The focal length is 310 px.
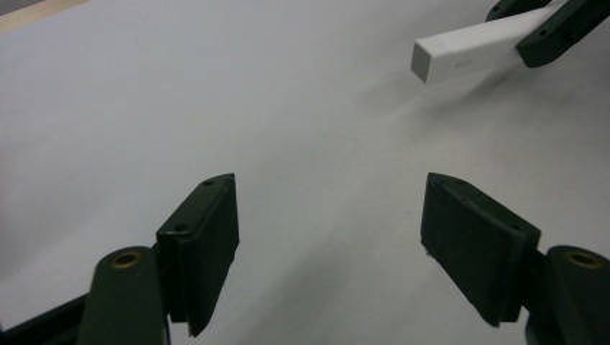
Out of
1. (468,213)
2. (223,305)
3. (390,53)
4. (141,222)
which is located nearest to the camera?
(468,213)

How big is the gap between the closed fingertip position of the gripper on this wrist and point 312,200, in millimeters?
52

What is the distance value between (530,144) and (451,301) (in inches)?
4.50

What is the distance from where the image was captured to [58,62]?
0.809ft

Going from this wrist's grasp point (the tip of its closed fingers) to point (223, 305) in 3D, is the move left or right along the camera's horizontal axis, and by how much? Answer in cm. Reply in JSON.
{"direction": "left", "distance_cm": 4.5}

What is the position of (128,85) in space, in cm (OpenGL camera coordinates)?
(-12.9, 6.4, -22.7)

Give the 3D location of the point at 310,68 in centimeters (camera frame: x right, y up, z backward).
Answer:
(0.4, 7.9, -23.5)

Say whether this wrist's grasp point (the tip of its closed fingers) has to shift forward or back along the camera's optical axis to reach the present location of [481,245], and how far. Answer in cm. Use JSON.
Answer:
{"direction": "back", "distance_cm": 3.9}

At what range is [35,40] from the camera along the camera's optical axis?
0.267 metres

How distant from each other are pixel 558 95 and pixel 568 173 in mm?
72

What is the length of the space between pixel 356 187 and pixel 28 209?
0.577 feet

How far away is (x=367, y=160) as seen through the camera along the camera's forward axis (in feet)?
0.592

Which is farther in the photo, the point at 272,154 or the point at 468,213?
the point at 272,154

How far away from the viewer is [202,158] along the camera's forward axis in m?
0.184

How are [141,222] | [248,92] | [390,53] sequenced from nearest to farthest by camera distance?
1. [141,222]
2. [248,92]
3. [390,53]

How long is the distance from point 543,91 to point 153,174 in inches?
10.24

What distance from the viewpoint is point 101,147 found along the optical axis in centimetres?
19.1

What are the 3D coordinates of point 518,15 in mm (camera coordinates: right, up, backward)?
(121, 90, -175)

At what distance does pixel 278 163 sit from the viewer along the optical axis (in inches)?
7.10

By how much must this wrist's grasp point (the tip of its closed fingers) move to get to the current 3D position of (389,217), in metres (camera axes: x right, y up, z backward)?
(0.033, -0.015, -0.044)

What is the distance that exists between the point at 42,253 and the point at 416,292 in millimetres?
177

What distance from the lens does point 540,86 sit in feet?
0.712

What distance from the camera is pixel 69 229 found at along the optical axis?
0.516 feet

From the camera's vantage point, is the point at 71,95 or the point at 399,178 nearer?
the point at 399,178

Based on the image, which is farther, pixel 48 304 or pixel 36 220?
pixel 36 220

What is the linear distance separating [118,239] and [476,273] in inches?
6.11

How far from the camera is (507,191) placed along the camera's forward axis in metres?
0.165
